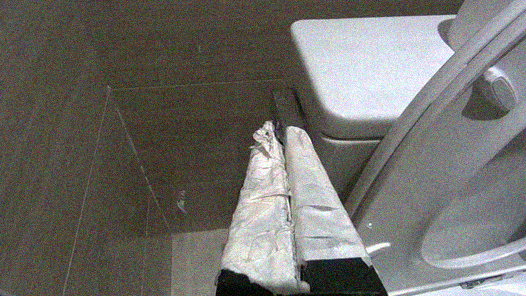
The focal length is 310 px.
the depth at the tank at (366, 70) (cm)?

The camera is 31.2 cm from the tank at (366, 70).

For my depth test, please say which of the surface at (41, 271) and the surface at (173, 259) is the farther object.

The surface at (173, 259).

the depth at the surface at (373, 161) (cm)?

It's roughly 28.4 cm from the lens.

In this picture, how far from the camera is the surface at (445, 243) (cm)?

The depth is 44.6 cm.

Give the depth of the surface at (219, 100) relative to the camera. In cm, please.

About 58.5 cm.

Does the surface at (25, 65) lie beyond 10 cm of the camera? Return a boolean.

true

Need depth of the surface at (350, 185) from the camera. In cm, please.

Somewhere near 32.0 cm.

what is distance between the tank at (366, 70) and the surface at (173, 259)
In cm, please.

Around 84.0 cm.

